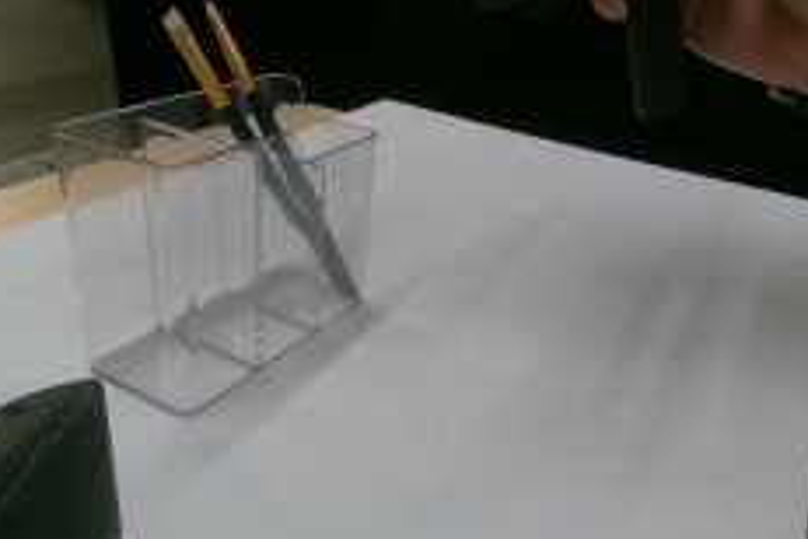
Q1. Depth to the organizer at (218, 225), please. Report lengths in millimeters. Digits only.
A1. 266

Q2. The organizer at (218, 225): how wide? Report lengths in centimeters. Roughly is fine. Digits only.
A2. 13

